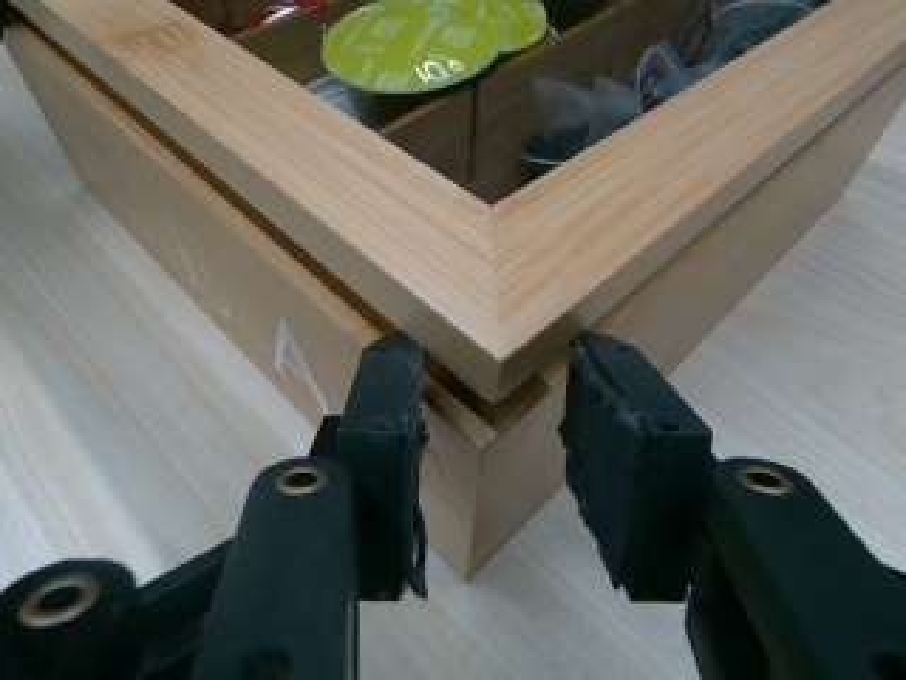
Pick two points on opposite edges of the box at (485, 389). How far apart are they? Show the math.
Physical size ≈ 13.2 cm
Edge pixels: (485, 75), (485, 562)
Apparent size = 562 - 75 = 487 px
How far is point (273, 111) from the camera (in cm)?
11.9
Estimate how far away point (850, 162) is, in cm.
22.4
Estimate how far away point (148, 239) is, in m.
0.22
